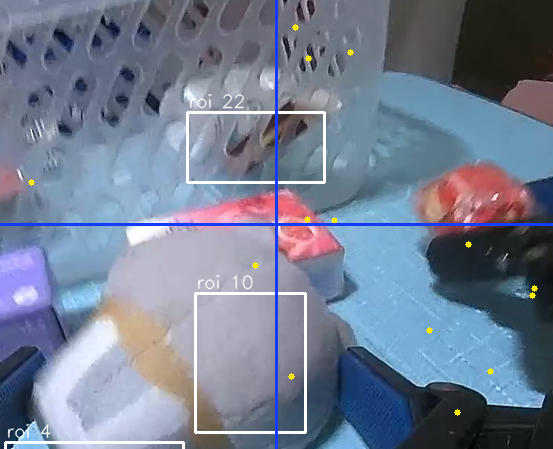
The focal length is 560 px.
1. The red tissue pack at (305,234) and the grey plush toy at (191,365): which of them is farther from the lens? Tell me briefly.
The red tissue pack is more distant.
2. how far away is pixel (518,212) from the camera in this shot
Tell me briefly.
About 18.9cm from the camera.
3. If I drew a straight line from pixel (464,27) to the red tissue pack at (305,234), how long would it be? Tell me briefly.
Roughly 124.1cm.
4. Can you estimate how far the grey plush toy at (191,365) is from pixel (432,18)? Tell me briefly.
Around 132.6cm.
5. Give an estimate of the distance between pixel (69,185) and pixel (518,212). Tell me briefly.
About 16.8cm, straight-line.
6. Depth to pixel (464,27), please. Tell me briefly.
I'd estimate 124.8cm.
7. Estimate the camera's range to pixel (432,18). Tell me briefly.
126.0cm.
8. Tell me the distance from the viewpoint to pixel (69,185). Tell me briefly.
The depth is 20.1cm.
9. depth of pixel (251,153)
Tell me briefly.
Maybe 23.4cm.
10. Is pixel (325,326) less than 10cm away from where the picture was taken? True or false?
false
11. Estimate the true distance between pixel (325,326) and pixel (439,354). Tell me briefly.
Estimated: 6.7cm.
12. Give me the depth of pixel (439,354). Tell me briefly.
I'd estimate 18.4cm.
